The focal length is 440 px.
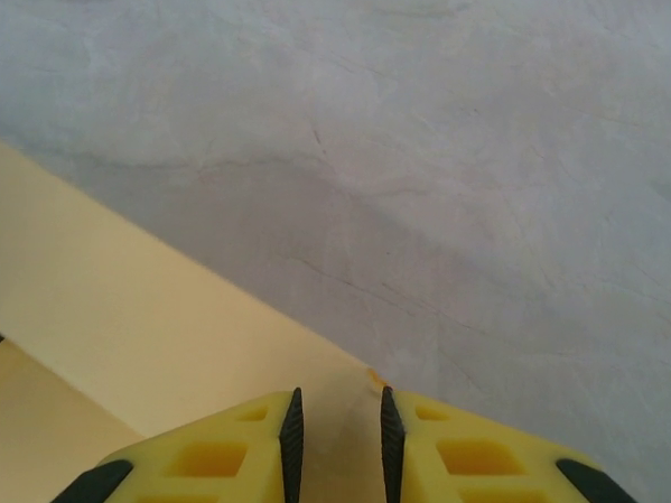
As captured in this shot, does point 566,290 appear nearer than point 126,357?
No

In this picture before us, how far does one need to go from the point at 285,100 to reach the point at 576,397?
8.50 inches

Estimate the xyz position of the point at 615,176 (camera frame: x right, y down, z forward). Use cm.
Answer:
(14.9, -4.0, 23.1)

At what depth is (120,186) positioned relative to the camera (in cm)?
24.3

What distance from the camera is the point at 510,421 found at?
0.189 meters

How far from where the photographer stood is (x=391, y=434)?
8.3cm

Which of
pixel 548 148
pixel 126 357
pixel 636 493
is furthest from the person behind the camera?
pixel 548 148

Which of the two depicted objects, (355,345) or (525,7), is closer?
(355,345)

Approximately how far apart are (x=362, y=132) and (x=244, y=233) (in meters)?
0.087

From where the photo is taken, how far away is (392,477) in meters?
0.084

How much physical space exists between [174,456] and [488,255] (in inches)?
7.22

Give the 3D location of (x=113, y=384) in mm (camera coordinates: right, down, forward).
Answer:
(-57, 35, 113)

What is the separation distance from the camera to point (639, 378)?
193 millimetres

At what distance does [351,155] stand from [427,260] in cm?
7.3

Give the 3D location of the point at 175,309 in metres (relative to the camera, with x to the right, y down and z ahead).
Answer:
(-0.043, 0.016, 0.118)

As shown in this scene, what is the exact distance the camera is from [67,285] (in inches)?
4.83

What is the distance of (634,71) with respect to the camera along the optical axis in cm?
25.6

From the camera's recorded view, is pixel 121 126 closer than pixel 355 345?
No

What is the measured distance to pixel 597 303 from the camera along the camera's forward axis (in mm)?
206

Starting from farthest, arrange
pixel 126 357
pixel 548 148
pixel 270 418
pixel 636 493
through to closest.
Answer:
pixel 548 148, pixel 636 493, pixel 126 357, pixel 270 418

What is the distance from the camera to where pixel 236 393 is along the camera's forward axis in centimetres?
11.0

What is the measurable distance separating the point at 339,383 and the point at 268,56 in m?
0.230

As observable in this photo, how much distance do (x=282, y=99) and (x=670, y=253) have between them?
8.70 inches
